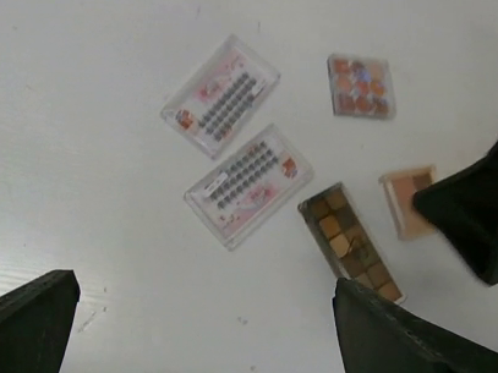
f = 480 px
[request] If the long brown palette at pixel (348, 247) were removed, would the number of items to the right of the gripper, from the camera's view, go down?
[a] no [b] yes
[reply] b
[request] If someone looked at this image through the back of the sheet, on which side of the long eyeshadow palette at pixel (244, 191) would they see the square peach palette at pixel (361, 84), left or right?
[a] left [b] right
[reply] a
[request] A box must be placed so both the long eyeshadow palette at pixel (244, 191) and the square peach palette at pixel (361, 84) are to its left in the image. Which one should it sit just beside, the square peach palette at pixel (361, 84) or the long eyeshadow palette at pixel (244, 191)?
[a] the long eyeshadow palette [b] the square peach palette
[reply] b
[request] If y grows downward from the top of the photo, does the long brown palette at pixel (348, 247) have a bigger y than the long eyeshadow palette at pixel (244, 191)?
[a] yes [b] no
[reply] a
